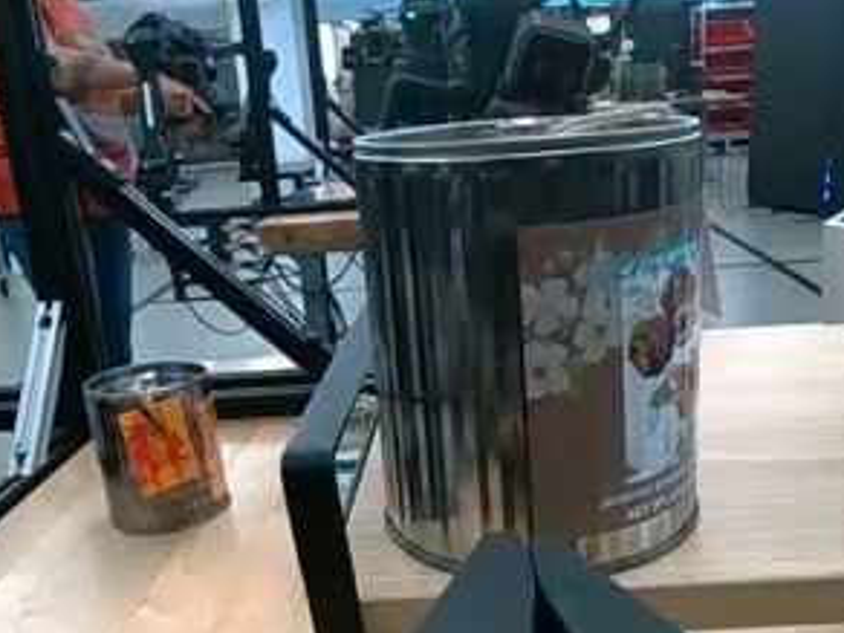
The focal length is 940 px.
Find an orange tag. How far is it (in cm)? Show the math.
Pixel: (154, 429)
Edge pixels: (150, 408), (171, 486)
Size in pixels = sqrt((171 - 150)**2 + (486 - 408)**2) = 81 px
True size ~ 4.8 cm
Distance = focal length * true size / size in pixels = 940 * 4.8 / 81 = 55.7 cm
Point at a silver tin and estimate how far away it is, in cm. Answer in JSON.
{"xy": [469, 180], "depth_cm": 16.9}
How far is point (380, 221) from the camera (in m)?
0.185
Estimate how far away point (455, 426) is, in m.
0.191
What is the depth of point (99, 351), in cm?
74.5
